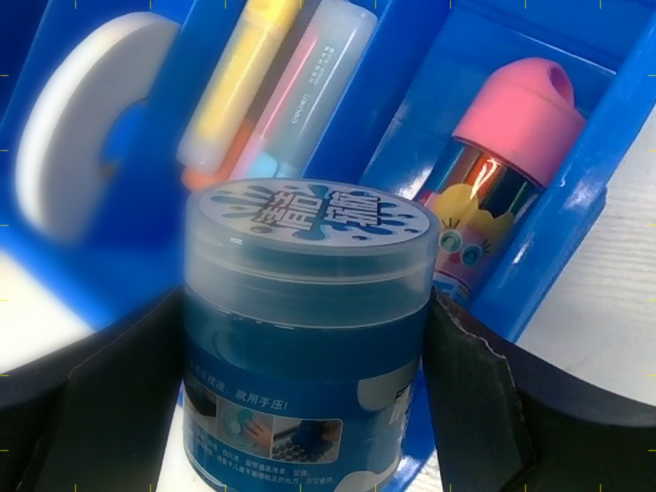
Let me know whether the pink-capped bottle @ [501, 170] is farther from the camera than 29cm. No.
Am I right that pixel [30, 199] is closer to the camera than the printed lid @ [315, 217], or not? No.
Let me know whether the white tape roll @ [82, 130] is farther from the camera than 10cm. Yes.
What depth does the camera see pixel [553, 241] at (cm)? 15.2cm.
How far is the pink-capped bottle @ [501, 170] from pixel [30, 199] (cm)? 18.4cm.
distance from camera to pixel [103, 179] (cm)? 23.7cm.
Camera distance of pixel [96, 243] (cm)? 24.9cm.
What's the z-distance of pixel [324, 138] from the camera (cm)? 21.6cm.
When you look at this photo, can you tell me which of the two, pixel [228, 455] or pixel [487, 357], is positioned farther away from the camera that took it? Pixel [228, 455].
